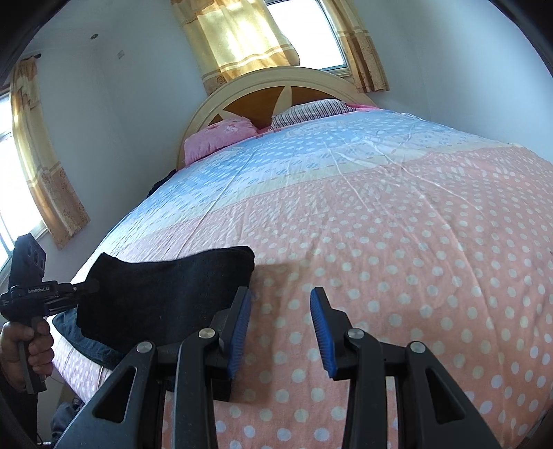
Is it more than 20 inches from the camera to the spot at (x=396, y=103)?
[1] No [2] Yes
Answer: 2
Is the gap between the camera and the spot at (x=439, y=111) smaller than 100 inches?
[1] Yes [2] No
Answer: 1
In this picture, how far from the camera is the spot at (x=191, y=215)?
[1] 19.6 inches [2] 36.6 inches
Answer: 1
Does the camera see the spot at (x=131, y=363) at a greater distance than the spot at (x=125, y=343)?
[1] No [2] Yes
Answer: 1
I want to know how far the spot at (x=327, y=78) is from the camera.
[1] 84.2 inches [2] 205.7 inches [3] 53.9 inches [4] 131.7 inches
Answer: 3
